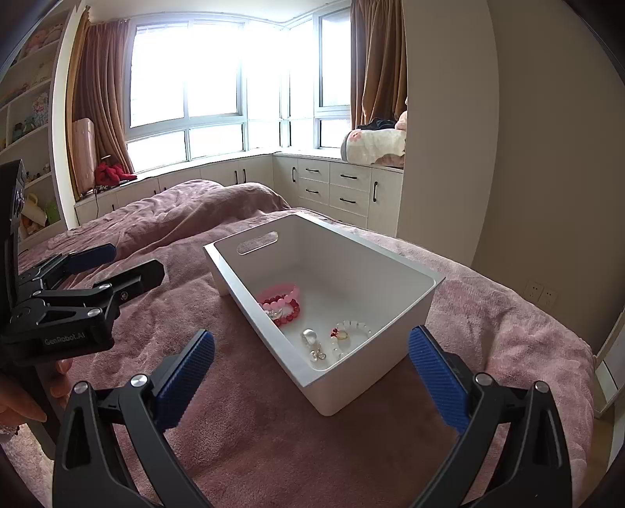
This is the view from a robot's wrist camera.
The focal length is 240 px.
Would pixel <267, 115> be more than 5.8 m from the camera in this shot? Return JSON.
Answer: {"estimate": false}
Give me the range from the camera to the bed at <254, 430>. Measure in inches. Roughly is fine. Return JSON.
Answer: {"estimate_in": 8}
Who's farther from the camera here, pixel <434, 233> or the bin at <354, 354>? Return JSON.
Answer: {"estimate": "pixel <434, 233>"}
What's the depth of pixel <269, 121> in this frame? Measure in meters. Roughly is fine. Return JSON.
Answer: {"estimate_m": 2.57}
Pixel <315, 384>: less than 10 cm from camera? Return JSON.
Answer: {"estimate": false}
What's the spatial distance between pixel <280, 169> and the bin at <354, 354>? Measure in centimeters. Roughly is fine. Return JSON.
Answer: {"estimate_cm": 213}
